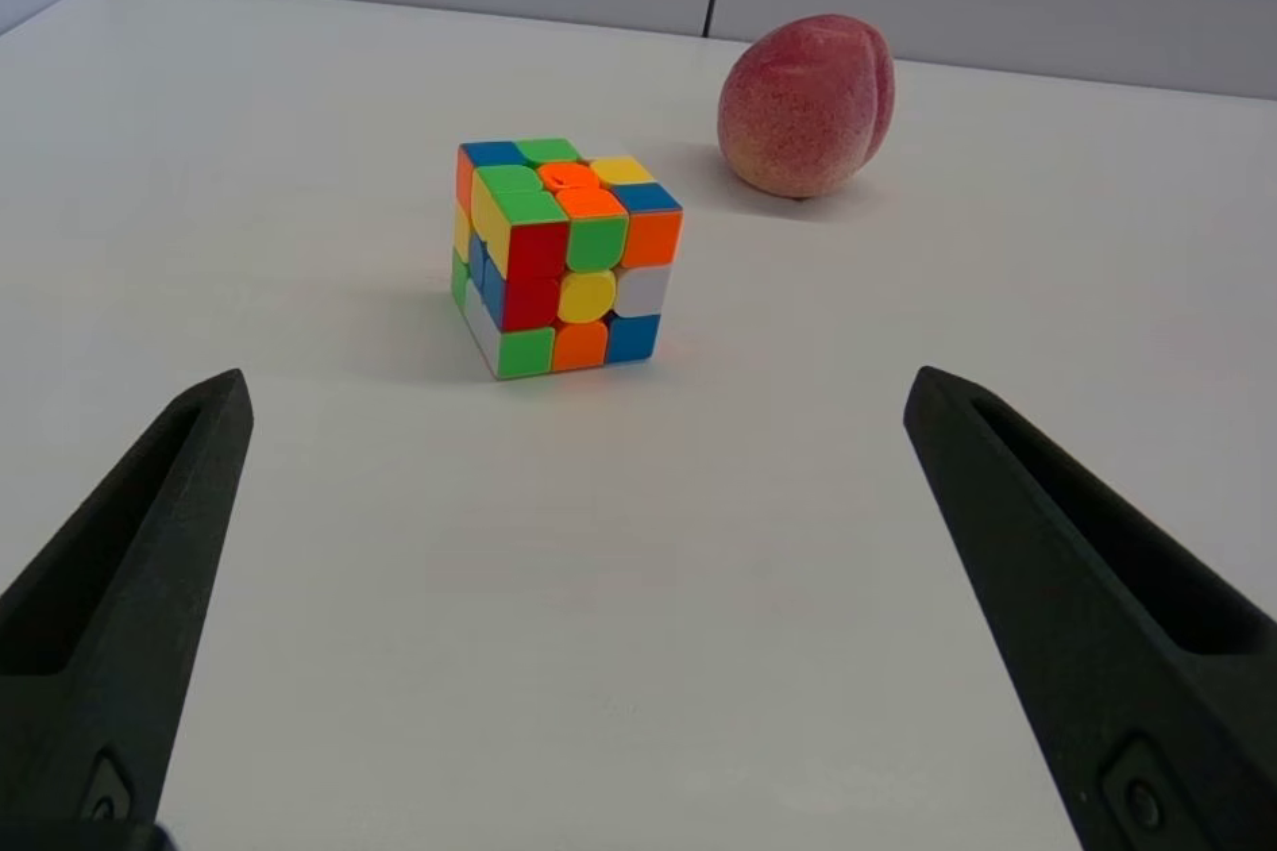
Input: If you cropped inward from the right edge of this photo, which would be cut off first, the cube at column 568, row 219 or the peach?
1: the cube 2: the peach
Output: 2: the peach
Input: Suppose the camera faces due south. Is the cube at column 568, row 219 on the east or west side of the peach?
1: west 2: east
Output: 2: east
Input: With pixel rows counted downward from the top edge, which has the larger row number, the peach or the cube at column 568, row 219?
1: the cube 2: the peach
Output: 1: the cube
